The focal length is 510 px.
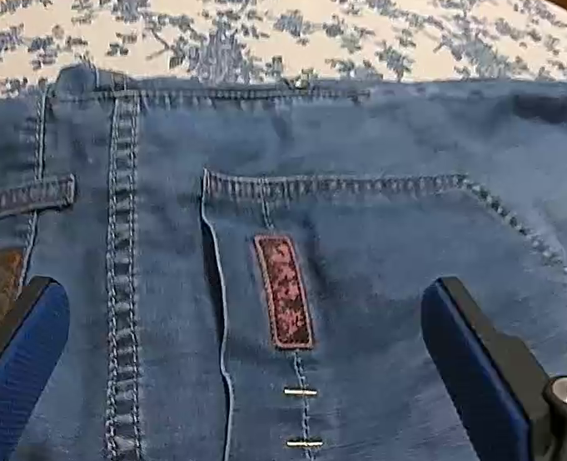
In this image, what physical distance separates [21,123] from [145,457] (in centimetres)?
15.0

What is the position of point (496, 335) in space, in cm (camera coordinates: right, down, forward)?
(4.0, 2.1, 9.1)

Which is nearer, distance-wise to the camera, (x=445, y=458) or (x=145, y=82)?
(x=445, y=458)

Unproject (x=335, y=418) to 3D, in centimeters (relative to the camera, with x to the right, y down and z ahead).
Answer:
(1.7, 5.9, 15.6)

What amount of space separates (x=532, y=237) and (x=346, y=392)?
11.5 cm

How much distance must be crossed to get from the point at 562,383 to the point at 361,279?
4.60 inches

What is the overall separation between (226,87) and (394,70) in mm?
162

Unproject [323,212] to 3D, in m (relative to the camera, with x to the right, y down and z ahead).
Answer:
(0.016, -0.007, 0.208)

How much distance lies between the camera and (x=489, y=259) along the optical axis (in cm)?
20.3

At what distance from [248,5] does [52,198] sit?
0.266 m

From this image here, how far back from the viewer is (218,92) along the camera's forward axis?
233 millimetres

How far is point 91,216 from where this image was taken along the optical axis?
190 mm

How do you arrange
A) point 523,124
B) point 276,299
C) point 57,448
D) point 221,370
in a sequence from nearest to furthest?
point 57,448
point 221,370
point 276,299
point 523,124

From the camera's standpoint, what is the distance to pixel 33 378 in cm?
9.0

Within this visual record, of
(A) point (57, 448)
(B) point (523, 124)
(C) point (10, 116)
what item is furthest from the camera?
(B) point (523, 124)

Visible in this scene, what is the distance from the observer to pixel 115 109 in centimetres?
21.2

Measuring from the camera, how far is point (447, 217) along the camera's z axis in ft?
0.705

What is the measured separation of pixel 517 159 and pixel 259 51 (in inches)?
7.39

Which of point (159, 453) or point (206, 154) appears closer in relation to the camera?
point (159, 453)

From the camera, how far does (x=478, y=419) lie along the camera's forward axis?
0.277 ft

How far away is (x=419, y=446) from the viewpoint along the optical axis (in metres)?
0.151

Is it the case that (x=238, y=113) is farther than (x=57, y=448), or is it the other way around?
(x=238, y=113)

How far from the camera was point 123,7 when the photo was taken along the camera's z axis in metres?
0.365
